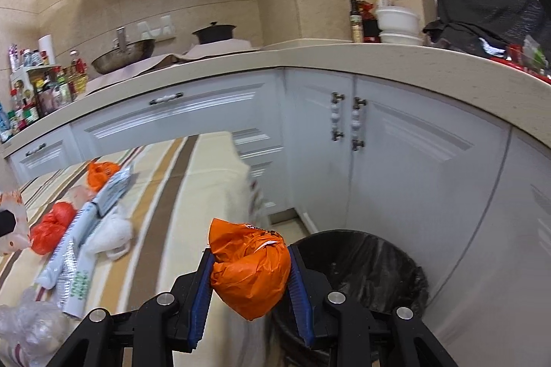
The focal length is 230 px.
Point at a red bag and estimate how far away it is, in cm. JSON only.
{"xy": [52, 226], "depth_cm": 21.6}
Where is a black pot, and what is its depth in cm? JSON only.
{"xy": [214, 32], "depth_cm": 82.0}
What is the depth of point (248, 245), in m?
0.109
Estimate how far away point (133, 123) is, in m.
0.715
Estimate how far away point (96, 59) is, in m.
0.715
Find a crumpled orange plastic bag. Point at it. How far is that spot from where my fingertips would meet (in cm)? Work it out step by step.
Where the fingertips would meet: at (252, 261), depth ≈ 12.9 cm
Crumpled orange plastic bag: at (250, 272), depth ≈ 9.5 cm
Ahead = object depth - fingertip depth = 9.5 - 12.9 = -3.4 cm
Right of the fingertips ≈ -0.1 cm
Down from the fingertips ≈ -0.5 cm
Distance = sqrt(ahead^2 + right^2 + down^2) = sqrt((-3.4)^2 + (-0.1)^2 + (-0.5)^2) = 3.4 cm
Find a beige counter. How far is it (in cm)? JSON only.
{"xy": [322, 51], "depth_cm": 44.1}
